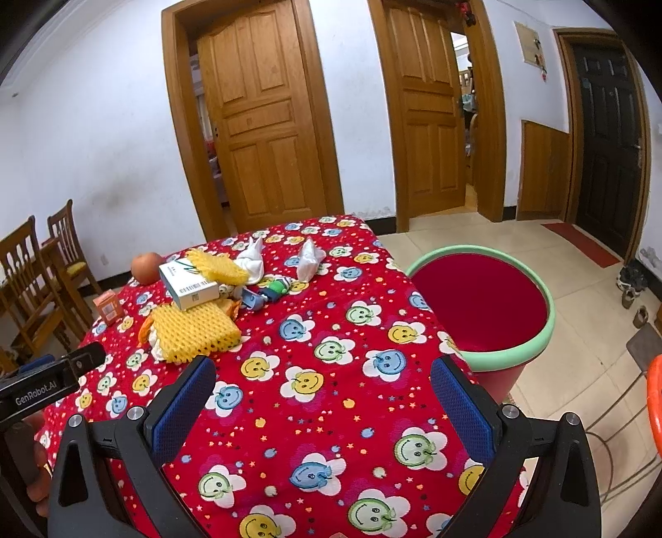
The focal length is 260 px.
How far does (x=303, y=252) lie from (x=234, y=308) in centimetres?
12.4

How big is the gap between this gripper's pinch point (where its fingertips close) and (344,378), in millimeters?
92

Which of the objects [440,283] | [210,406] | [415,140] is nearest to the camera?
[210,406]

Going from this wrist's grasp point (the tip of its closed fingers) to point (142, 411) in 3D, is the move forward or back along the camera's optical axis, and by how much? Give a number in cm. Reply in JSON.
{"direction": "back", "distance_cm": 6.9}

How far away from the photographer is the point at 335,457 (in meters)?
0.149

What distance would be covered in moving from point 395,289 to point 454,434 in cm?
18.5

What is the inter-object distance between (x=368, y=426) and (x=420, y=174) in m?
2.016

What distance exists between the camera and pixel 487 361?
8.43 inches

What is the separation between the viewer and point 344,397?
0.192 metres

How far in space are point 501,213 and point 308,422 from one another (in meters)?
2.240

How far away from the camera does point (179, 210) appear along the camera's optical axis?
4.928 ft

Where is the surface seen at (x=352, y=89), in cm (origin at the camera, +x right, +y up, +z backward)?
(16.1, 114.8, -119.0)

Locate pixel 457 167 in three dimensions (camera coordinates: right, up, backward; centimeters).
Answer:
(116.0, 101.9, -186.6)

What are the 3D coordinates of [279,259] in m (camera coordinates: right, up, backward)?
(-0.076, 0.040, -0.418)

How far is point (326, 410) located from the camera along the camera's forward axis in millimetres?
184

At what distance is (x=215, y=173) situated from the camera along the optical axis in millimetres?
1795

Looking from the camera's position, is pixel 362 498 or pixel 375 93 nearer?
pixel 362 498

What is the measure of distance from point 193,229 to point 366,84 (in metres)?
1.488

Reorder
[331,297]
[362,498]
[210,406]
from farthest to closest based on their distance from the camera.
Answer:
1. [331,297]
2. [210,406]
3. [362,498]

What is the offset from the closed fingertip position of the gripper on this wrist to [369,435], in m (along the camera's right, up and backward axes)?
(0.031, -0.075, -0.031)

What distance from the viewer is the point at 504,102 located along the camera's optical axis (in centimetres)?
117.7

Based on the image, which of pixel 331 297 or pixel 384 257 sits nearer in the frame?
pixel 331 297

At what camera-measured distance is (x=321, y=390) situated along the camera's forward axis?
201 millimetres

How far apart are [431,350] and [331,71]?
1.584 meters

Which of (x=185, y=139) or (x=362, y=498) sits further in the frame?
(x=185, y=139)

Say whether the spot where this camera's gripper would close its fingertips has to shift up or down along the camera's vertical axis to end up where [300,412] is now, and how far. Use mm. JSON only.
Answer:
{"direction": "down", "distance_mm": 67}

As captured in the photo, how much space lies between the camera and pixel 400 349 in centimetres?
22.3
